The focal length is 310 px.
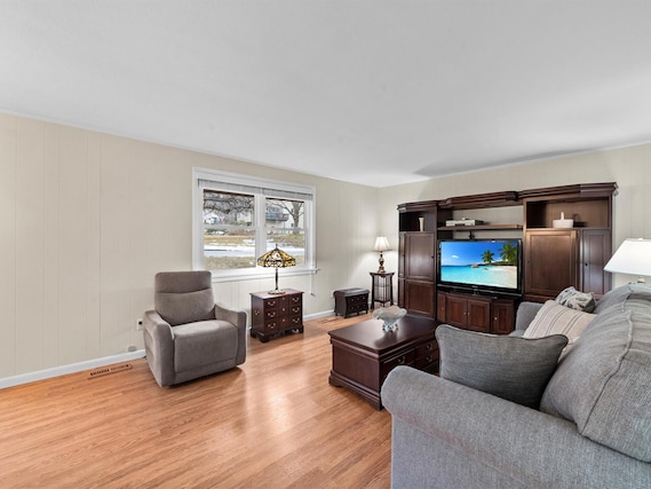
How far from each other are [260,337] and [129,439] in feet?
6.54

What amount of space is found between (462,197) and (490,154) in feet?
2.59

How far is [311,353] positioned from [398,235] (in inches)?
110

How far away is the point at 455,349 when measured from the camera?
1229 millimetres

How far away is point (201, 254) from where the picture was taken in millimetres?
3961

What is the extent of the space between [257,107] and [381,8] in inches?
55.5

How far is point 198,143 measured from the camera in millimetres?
3635

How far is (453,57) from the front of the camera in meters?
1.89

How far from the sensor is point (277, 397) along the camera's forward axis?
258 centimetres

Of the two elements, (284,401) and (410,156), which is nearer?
(284,401)

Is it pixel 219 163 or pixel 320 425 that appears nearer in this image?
pixel 320 425

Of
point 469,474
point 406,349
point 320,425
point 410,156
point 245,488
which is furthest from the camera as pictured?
point 410,156

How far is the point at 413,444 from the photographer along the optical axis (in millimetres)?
1257

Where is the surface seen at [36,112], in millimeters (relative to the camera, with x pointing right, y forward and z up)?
(-2536, 2852, 1156)

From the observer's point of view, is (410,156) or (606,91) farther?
(410,156)

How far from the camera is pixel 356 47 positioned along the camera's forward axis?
1.81 metres

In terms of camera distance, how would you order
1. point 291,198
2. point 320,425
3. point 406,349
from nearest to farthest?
point 320,425 < point 406,349 < point 291,198

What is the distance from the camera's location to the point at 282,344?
3910 millimetres

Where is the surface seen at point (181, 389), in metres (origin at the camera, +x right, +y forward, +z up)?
(-1.23, 2.74, -1.25)

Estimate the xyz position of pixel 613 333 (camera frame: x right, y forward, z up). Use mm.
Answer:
(989, 1032, -306)

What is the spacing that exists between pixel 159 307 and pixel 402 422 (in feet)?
9.16

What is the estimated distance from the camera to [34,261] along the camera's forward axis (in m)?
2.94

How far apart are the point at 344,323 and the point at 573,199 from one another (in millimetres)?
3436
